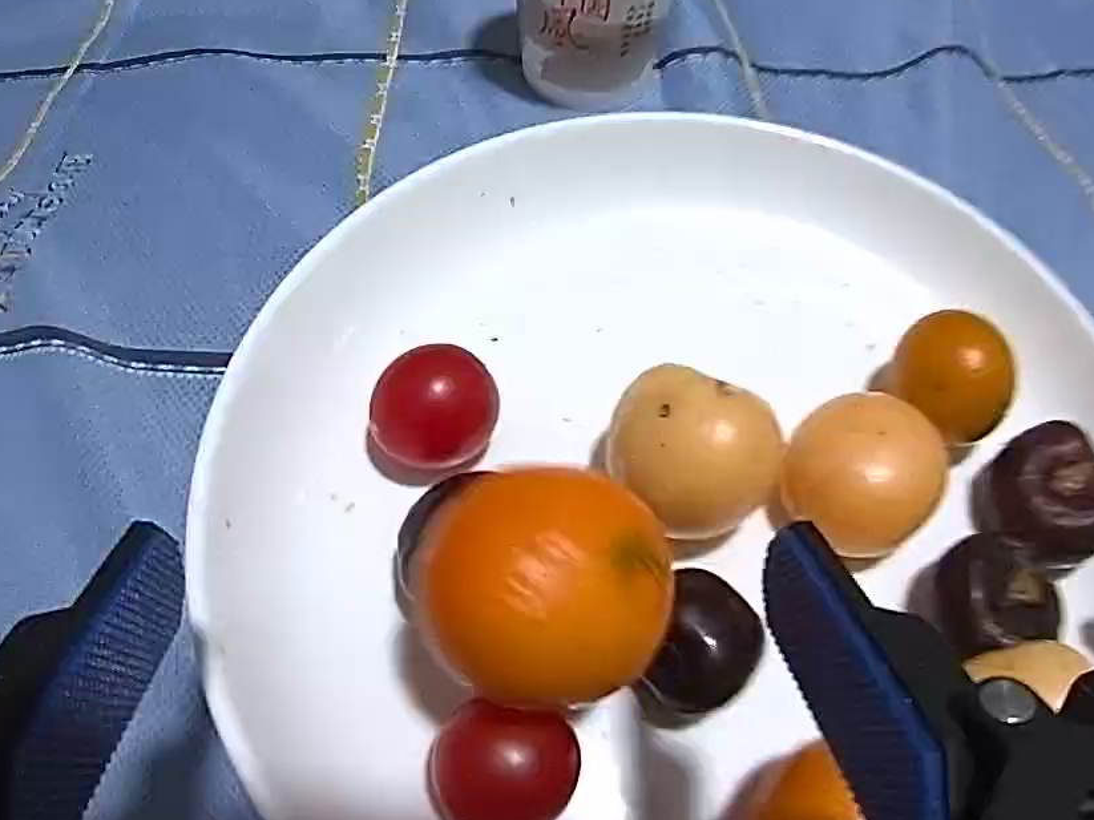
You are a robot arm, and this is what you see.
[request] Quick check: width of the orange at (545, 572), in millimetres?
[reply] 46 mm
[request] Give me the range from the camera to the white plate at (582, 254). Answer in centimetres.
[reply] 24.8 cm
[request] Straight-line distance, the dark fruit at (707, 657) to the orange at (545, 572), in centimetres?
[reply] 4.9 cm
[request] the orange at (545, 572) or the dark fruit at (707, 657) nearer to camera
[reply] the orange
